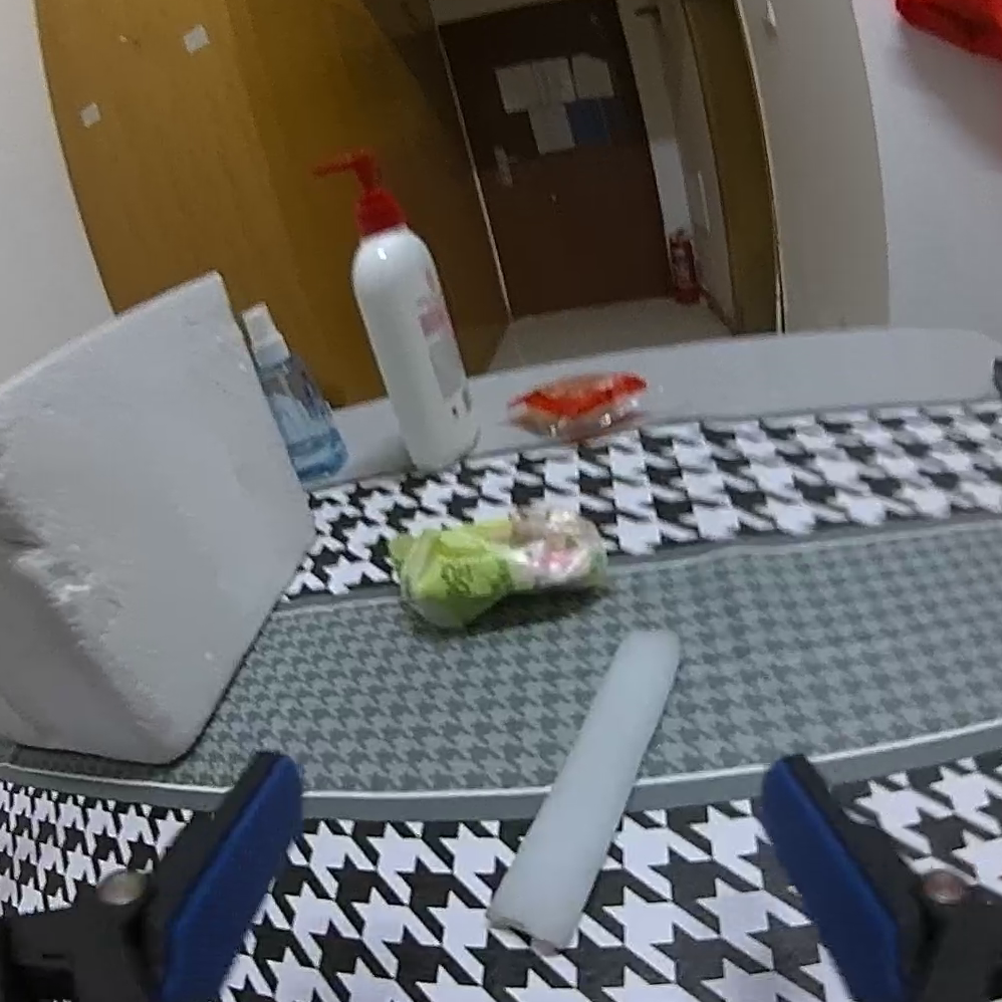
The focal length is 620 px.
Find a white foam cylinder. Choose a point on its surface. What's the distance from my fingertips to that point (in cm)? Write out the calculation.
Where the fingertips would meet: pixel (535, 757), depth ≈ 12.9 cm
White foam cylinder: pixel (590, 789), depth ≈ 16.4 cm
Forward = object depth − fingertip depth = 16.4 − 12.9 = 3.5 cm
Right of the fingertips ≈ 1.6 cm
Down from the fingertips ≈ 2.0 cm
Distance = √(forward² + right² + down²) = √(3.5² + 1.6² + 2.0²) = 4.3 cm
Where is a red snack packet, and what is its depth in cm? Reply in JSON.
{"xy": [579, 401], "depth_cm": 35.3}
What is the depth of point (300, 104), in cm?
115.4
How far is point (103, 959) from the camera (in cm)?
5.0
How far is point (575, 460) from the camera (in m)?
0.342
